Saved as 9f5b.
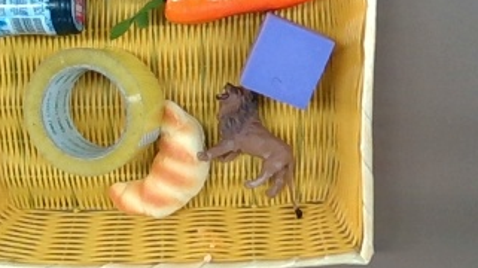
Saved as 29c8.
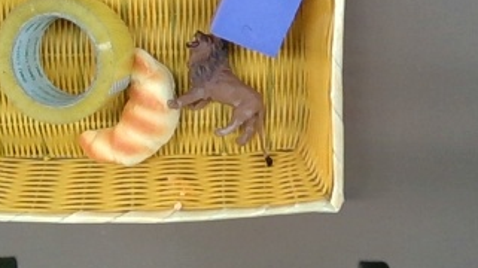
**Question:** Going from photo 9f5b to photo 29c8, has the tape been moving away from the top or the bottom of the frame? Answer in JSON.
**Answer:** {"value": "the bottom"}

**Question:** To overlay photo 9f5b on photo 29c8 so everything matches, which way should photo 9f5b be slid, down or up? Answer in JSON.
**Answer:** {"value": "up"}

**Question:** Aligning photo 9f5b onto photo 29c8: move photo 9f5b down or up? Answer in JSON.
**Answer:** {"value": "up"}

